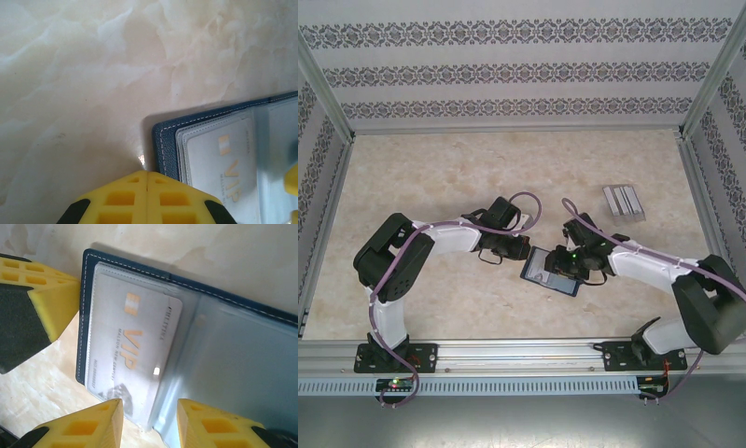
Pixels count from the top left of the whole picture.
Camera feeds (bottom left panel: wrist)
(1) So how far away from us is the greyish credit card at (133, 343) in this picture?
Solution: 10.6 centimeters.
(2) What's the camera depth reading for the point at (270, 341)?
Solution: 7.4 centimeters.
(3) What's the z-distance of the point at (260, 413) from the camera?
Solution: 8.3 centimeters.
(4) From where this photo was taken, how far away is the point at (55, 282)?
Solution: 10.8 centimeters.
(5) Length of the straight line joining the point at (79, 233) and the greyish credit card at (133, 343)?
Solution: 7.9 centimeters.
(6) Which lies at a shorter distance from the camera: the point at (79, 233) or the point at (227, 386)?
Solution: The point at (227, 386).
